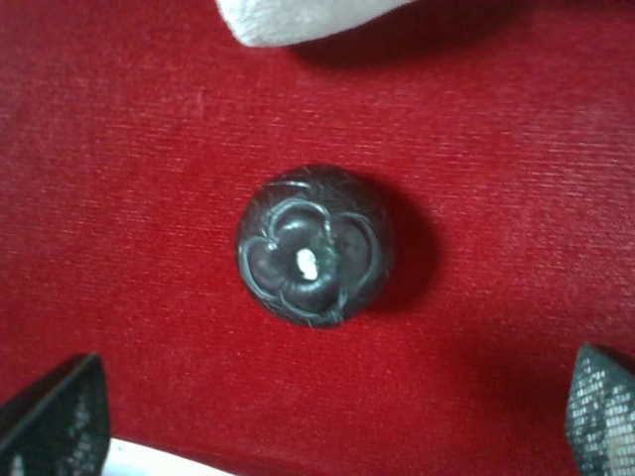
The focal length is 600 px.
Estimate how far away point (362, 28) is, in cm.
23.4
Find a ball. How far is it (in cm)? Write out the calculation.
Position in the image: (314, 245)
Edge pixels: (259, 191), (369, 301)
Size in pixels = sqrt((369 - 259)^2 + (301 - 191)^2) = 156 px
Physical size ≈ 5.6 cm
Depth = focal length * physical size / size in pixels = 600 * 5.6 / 156 = 21.5 cm
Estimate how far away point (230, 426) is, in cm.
28.8
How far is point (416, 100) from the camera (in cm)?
23.9
